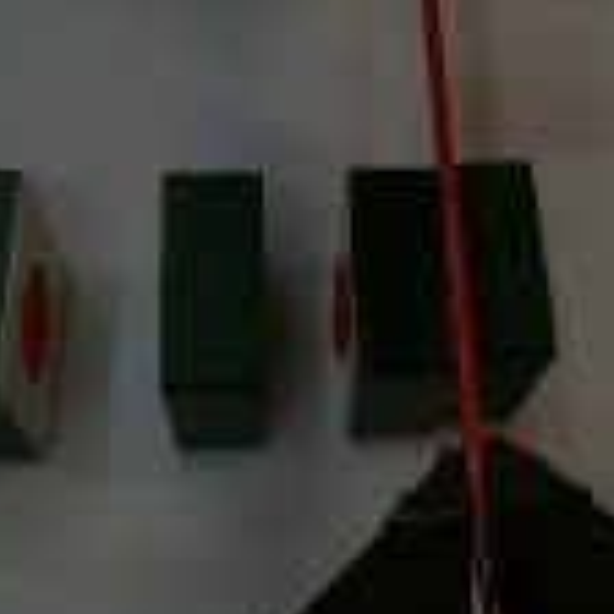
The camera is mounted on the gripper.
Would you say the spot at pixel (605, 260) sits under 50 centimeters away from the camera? Yep.
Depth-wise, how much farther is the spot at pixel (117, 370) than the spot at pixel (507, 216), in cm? About 3.1 centimeters.
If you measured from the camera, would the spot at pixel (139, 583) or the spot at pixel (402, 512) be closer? The spot at pixel (402, 512).
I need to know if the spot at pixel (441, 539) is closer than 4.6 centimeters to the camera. Nope.
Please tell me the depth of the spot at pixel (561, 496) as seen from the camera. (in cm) About 10.7 centimeters.
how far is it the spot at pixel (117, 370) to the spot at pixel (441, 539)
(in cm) About 11.6 centimeters.
